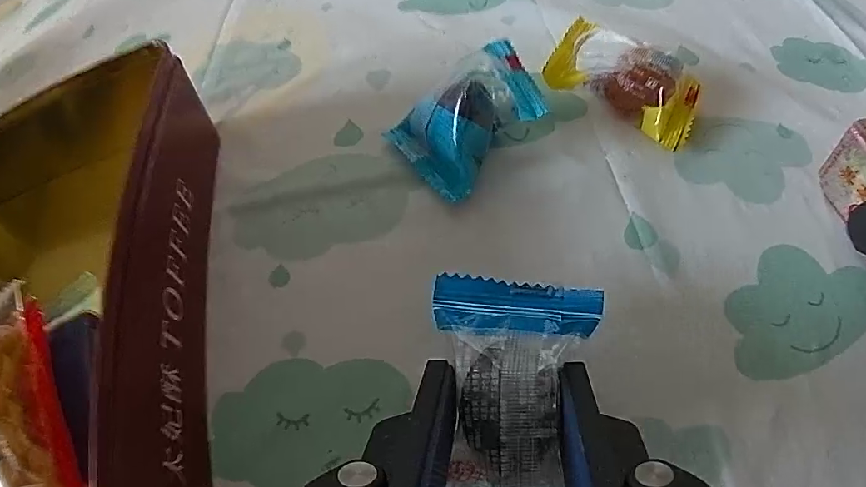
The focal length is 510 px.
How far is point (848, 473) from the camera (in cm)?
12.0
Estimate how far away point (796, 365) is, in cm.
14.0
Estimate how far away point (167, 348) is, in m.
0.117
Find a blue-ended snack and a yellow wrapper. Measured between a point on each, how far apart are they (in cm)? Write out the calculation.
Blue-ended snack: at (448, 133), depth ≈ 16.2 cm
Yellow wrapper: at (642, 81), depth ≈ 17.6 cm
Difference in the image plane ≈ 7.2 cm
Depth difference = 17.6 - 16.2 = 1.4 cm
Straight-line distance = sqrt(difference in the image plane^2 + depth difference^2) = sqrt(7.2^2 + 1.4^2) = 7.3 cm
